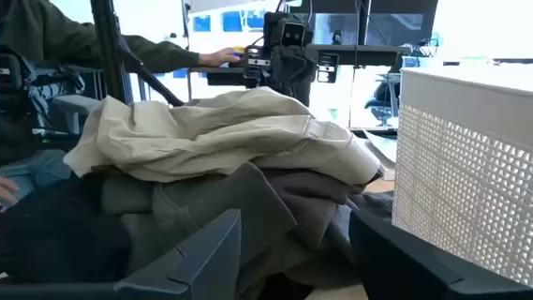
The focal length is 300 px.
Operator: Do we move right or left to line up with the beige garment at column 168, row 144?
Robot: Left!
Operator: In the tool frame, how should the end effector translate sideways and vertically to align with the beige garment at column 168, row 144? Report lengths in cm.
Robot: Go 11.7 centimeters left and 3.3 centimeters down.
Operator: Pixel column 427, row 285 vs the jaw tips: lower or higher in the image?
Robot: Pixel column 427, row 285 is lower in the image.
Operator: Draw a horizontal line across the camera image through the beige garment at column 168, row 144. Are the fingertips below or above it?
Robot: In the camera image, the fingertips are below the beige garment at column 168, row 144.
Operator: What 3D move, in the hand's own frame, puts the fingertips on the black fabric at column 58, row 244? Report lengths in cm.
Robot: Go 19.0 centimeters left, 9.5 centimeters down and 12.4 centimeters forward.
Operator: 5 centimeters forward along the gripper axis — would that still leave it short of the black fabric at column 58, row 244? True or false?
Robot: true
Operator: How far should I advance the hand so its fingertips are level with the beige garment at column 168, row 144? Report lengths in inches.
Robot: 8.6 inches forward.
